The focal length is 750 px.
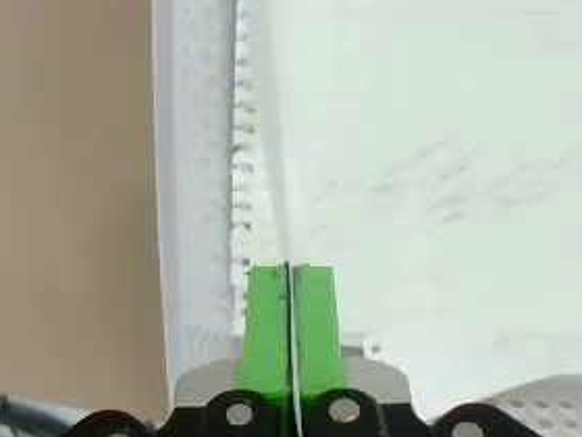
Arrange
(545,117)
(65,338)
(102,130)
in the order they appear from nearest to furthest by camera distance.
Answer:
1. (545,117)
2. (102,130)
3. (65,338)

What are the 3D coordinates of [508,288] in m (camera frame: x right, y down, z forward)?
(0.088, 0.030, 0.300)

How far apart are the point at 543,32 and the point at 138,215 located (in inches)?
6.96

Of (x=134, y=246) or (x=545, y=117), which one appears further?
(x=134, y=246)

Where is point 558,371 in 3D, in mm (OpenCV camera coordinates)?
(118, 71, 320)

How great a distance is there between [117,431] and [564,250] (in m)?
0.228

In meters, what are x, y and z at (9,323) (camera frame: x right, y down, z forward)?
(-0.138, 0.053, 0.351)

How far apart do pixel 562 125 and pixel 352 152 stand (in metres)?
0.078

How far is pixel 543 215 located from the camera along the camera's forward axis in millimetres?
281

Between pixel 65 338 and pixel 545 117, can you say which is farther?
pixel 65 338

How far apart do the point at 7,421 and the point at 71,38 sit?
0.423 meters

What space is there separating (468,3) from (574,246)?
10.9 centimetres

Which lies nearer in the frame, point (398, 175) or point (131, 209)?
point (398, 175)

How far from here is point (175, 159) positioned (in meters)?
0.218

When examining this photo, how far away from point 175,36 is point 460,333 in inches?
7.12

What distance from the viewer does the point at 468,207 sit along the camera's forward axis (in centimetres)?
28.3

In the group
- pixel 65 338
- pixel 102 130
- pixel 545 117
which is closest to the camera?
pixel 545 117

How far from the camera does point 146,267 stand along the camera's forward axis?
1.061ft

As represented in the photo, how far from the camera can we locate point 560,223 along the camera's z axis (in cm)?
28.2

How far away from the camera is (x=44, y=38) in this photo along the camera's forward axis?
281 mm

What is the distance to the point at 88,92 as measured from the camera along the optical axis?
289mm

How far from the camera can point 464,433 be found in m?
0.101

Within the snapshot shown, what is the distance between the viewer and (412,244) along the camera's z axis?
0.293 m
